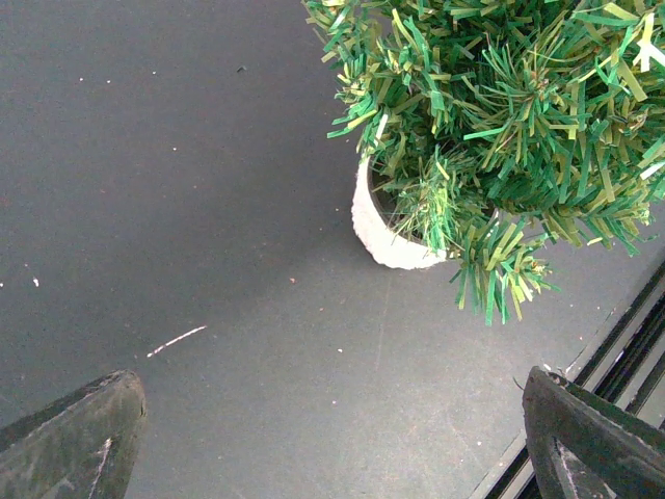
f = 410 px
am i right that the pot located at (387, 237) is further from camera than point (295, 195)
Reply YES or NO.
NO
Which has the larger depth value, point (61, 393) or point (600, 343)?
point (600, 343)
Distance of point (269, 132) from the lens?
343 mm
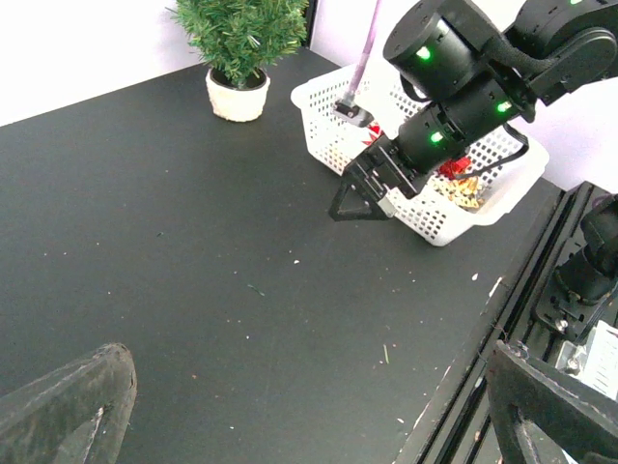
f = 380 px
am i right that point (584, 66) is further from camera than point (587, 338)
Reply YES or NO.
NO
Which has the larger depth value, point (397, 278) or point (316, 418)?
point (397, 278)
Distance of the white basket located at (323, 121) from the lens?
554 mm
